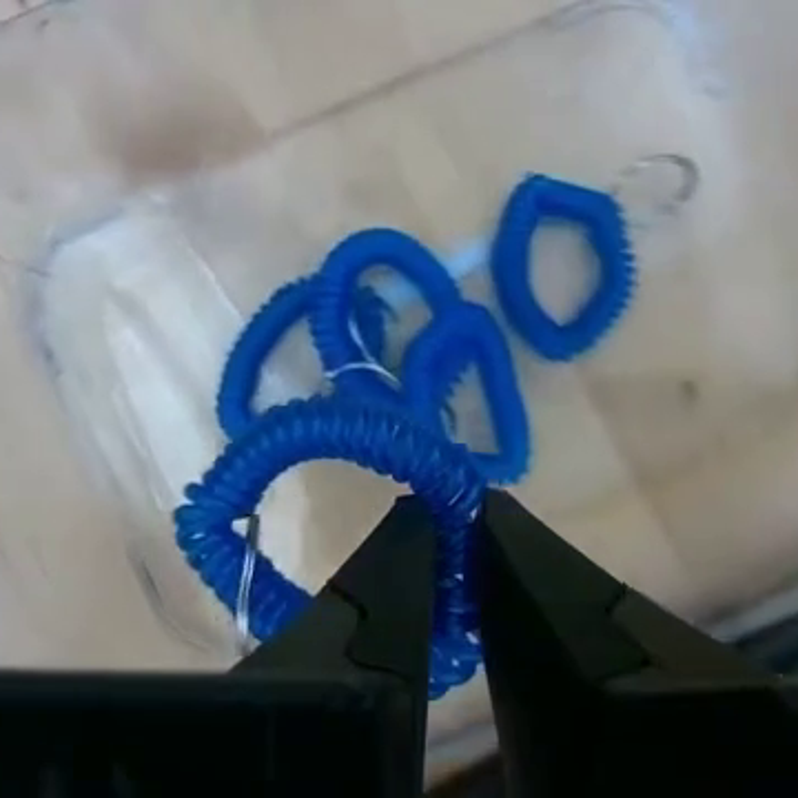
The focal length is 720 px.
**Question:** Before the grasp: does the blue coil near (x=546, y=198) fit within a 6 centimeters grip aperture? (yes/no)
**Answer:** Yes.

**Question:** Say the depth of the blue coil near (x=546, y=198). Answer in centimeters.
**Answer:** 21.2 centimeters, roughly.

